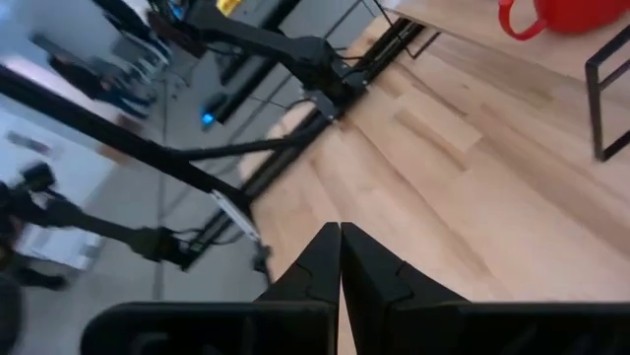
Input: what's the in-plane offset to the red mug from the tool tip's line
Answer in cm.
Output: Right: 23.6 cm; up: 9.6 cm
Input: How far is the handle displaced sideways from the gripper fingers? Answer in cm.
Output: Right: 22.2 cm
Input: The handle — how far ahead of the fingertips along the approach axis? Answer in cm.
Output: Approx. 26.8 cm
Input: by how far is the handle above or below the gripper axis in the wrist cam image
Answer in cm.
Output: Up: 8.8 cm
